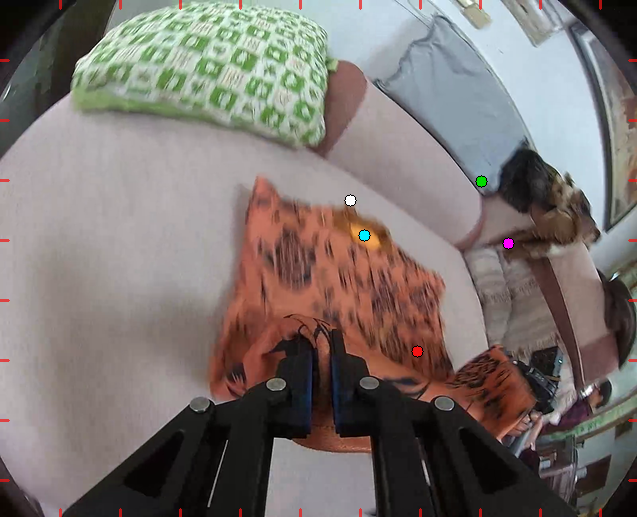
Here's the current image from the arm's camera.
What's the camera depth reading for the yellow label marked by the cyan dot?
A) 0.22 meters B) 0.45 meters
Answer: B)
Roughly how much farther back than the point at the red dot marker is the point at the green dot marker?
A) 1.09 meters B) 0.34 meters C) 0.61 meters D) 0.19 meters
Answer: B)
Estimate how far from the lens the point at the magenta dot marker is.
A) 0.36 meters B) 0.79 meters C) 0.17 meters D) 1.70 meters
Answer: B)
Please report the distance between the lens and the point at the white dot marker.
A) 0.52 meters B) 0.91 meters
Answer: A)
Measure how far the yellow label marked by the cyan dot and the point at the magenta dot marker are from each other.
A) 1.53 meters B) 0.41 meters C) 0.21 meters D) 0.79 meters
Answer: D)
